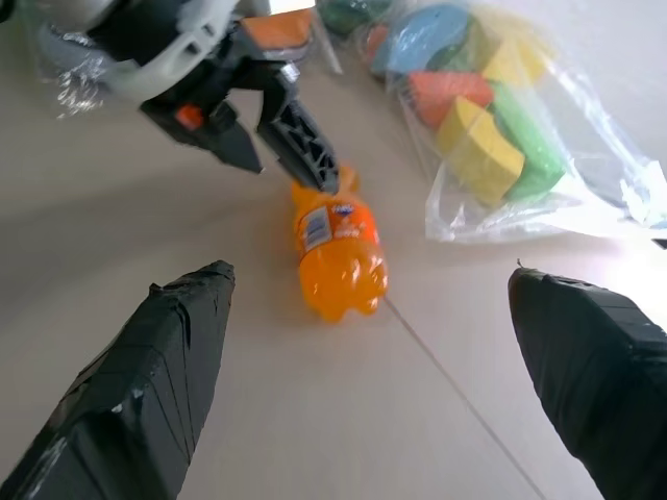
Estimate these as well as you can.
depth of point x=352, y=53: 55 centimetres
point x=236, y=80/the bottle at x=337, y=255 closer to camera: point x=236, y=80
depth reading for point x=604, y=474: 7 centimetres
depth reading for point x=529, y=349: 9 centimetres
range the bottle at x=337, y=255 to point x=236, y=80: 12 centimetres
